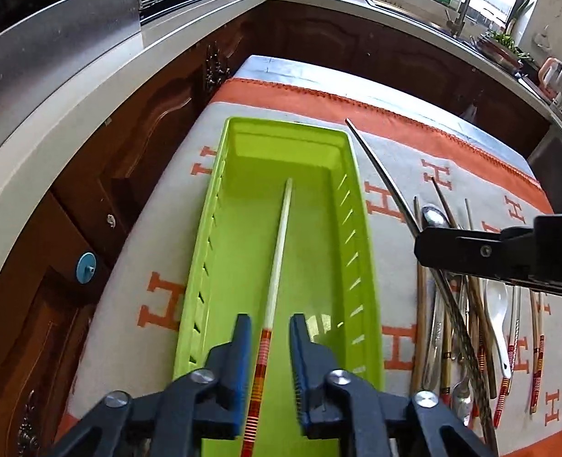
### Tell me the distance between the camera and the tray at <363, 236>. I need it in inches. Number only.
7.6

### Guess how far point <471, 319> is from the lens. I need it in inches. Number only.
8.1

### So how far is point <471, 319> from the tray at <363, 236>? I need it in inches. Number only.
5.5

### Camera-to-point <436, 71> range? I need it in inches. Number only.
27.6

